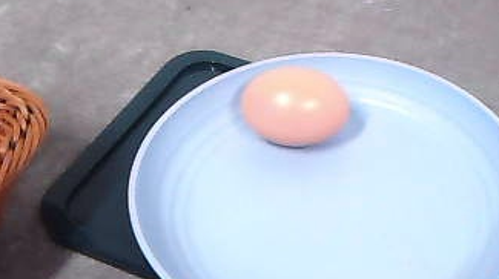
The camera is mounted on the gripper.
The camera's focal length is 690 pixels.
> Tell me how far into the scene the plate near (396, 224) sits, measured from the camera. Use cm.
35.2 cm
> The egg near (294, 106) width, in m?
0.058 m
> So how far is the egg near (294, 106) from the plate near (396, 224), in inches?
3.2 in
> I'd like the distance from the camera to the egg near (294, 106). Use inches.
14.2 in
